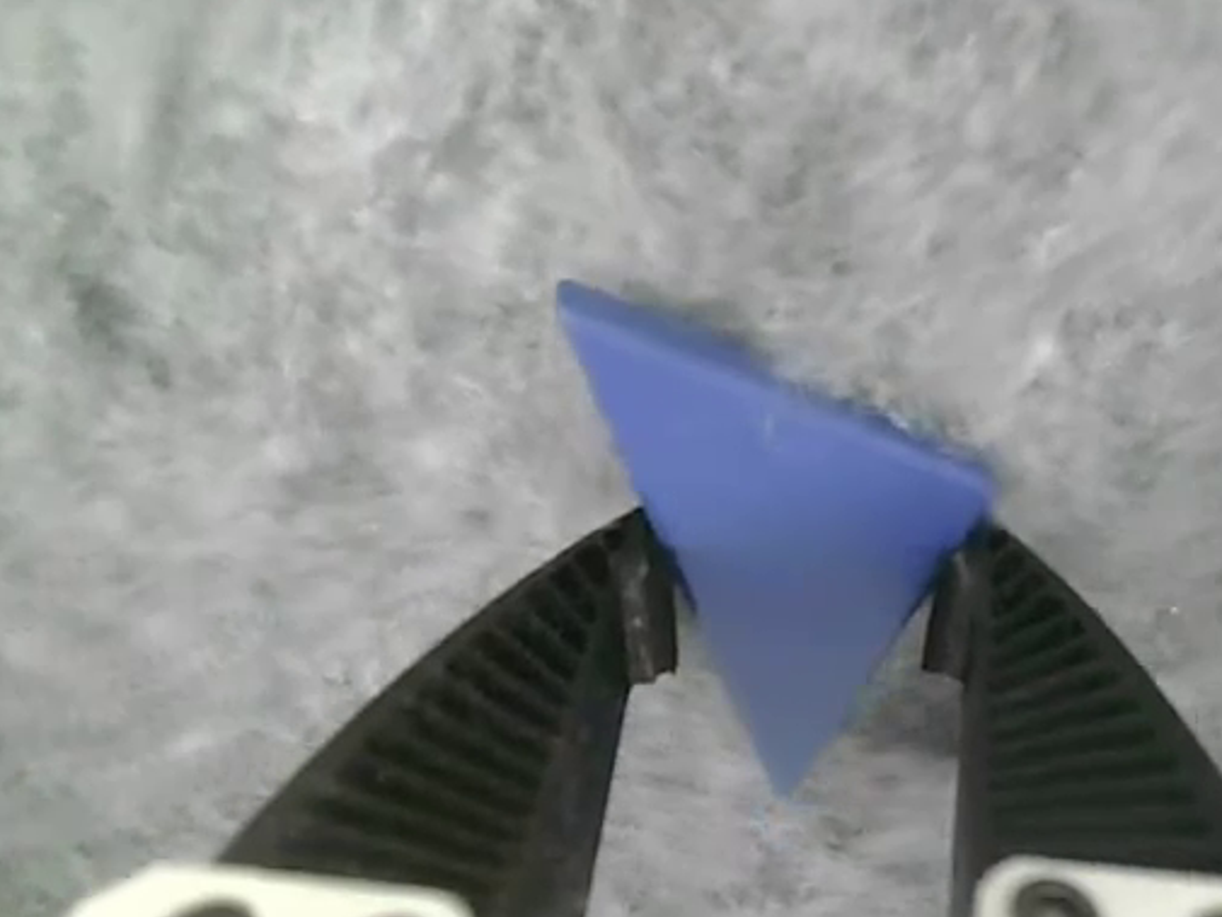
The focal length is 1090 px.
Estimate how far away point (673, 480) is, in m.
0.110
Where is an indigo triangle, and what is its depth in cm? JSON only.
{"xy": [775, 485], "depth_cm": 11.0}
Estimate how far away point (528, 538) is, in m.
0.121
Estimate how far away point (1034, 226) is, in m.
0.103
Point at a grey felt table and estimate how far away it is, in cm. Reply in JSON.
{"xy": [1138, 64], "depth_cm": 9.6}
